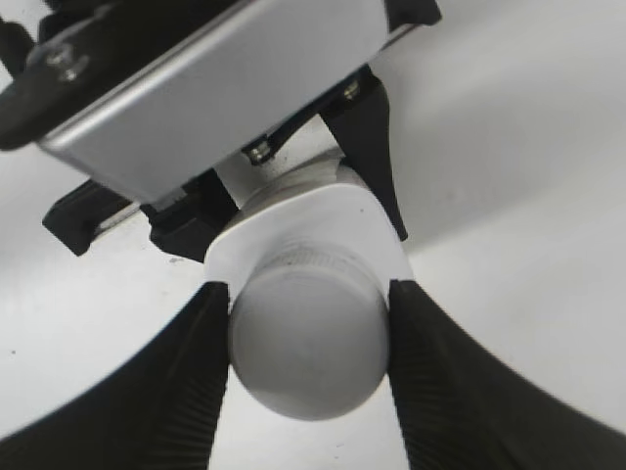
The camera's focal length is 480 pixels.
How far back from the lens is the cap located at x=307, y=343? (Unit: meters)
Looks like 0.109 meters.
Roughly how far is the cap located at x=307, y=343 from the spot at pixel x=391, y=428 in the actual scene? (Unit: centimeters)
approx 16.7 centimeters
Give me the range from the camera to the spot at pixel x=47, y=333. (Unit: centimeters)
Around 25.4 centimeters.
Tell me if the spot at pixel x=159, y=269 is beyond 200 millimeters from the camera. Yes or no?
Yes
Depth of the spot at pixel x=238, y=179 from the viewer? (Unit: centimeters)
Somewhere near 23.1 centimeters.
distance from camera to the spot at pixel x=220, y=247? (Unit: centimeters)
Estimated at 13.6 centimeters.
